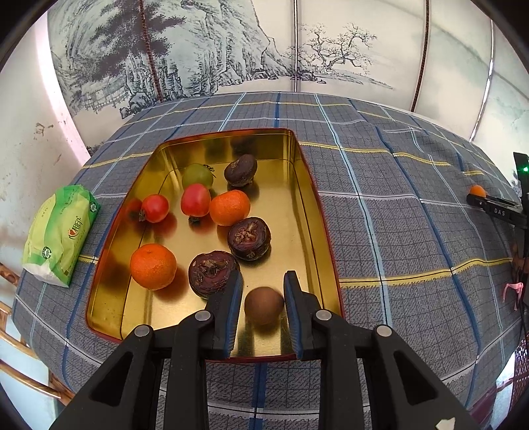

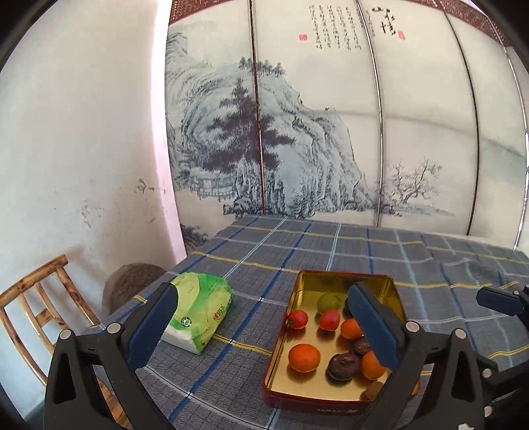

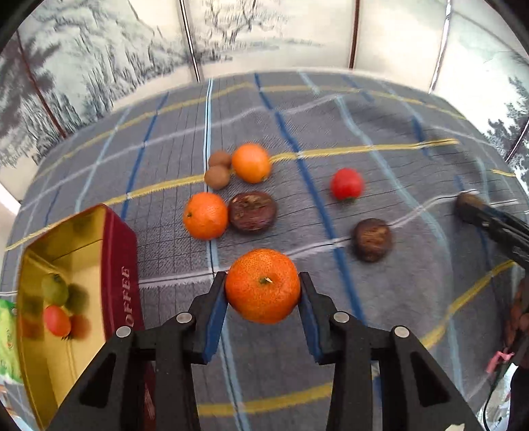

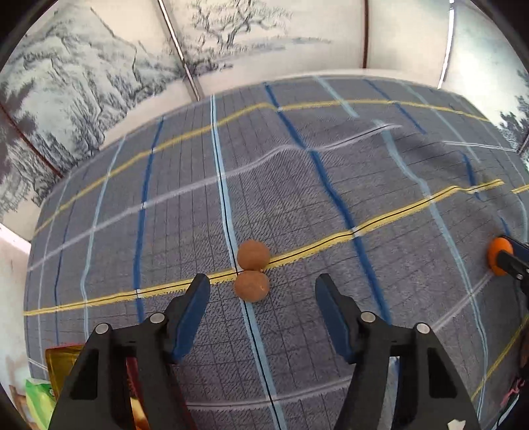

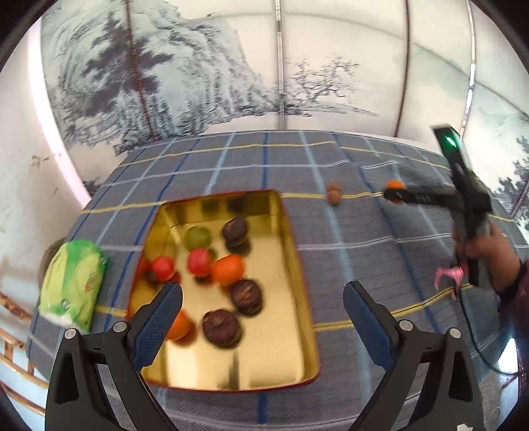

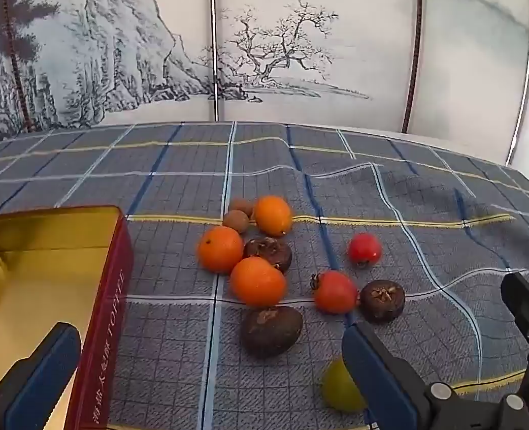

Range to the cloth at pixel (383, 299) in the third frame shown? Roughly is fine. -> Roughly 139 mm.
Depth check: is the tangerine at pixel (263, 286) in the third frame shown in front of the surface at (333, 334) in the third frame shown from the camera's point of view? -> No.
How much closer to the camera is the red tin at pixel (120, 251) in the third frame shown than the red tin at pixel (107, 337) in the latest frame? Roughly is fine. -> 27 mm.
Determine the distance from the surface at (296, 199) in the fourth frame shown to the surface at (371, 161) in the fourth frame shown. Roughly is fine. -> Roughly 100 mm.
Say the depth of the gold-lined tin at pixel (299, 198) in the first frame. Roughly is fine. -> Roughly 224 mm.
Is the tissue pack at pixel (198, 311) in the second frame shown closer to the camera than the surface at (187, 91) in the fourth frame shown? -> Yes.
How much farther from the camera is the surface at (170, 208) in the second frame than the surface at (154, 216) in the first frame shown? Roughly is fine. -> 849 mm.
